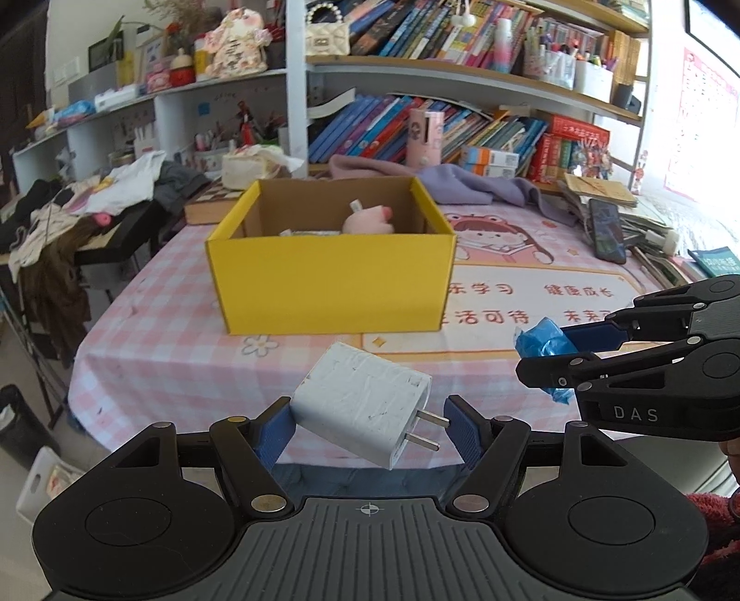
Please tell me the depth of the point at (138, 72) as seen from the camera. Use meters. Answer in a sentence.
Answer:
Along the camera's viewing axis, the point at (138, 72) is 0.731 meters out.
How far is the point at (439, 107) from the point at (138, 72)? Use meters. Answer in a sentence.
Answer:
The vector from the point at (439, 107) to the point at (138, 72) has a length of 1.002 meters.
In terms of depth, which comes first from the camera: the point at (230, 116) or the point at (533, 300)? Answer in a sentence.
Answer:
Comparing how far the point at (230, 116) and the point at (533, 300) are from the camera, the nearer is the point at (533, 300).
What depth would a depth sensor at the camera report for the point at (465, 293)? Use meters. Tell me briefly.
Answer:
The depth at the point at (465, 293) is 0.452 meters.
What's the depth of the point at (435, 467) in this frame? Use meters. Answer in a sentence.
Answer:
From the lens, the point at (435, 467) is about 0.455 meters away.
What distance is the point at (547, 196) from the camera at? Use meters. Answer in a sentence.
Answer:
Looking through the camera, the point at (547, 196) is about 0.816 meters away.
